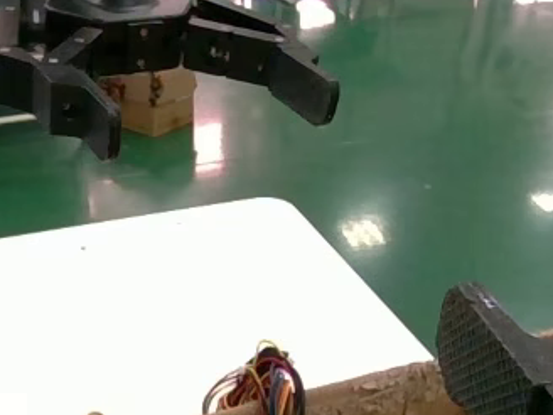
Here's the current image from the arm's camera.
**Question:** Is pixel (x=284, y=139) in front of the white table @ (x=142, y=299), as seen from the camera? (Y/N)
**Answer:** N

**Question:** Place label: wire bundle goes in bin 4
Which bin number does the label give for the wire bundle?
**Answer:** The label gives bin 4 for the wire bundle.

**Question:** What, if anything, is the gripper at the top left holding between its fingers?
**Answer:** The gripper at the top left isn't holding anything.

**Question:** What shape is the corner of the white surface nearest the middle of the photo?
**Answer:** Rounded

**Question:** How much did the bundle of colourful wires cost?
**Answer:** The photo can't tell us what the wires cost.

